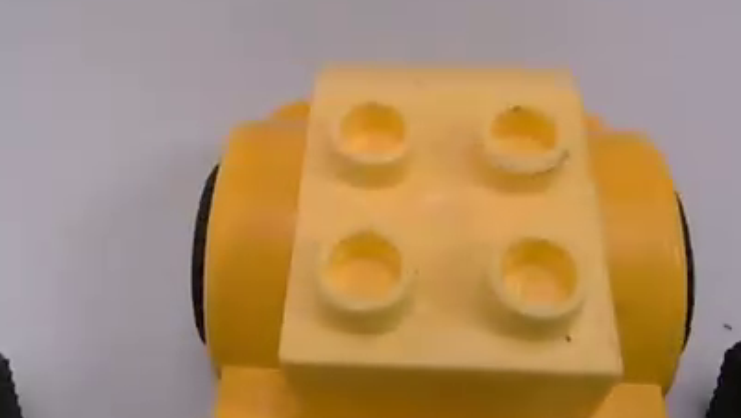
Question: What lateral offset do the fingertips have to make up to be aligned with the yellow block at (451, 306)?
Answer: 0.8 centimetres right

Question: In the end effector's frame, where vertically is the yellow block at (451, 306) compared with the gripper's line of pointing?
Answer: 2.4 centimetres up

